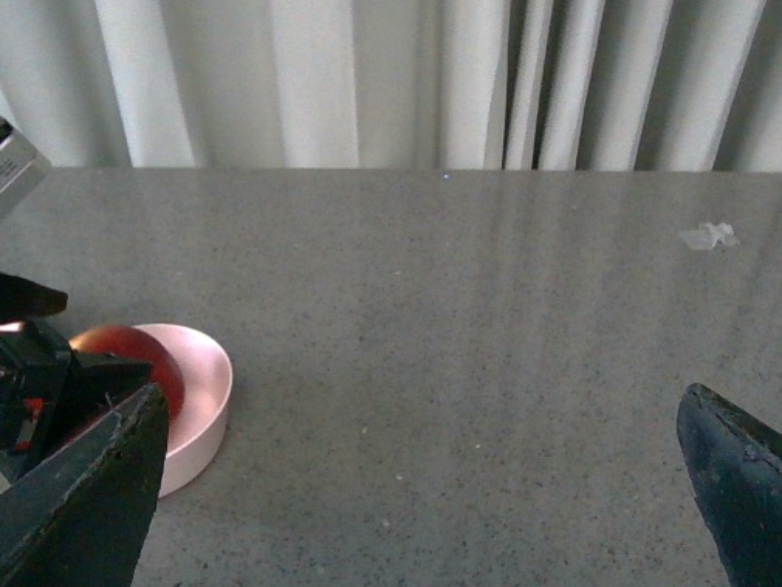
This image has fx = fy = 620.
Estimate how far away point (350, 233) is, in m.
0.60
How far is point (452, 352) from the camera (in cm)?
44.9
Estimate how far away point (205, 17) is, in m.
0.66
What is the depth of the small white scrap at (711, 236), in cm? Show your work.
Real size ≈ 5.1 cm
Edge pixels: (682, 236), (736, 236)
Size in the image = 736 - 682 = 54 px
Depth = focal length × real size / size in the image = 620 × 5.1 / 54 = 58.6 cm
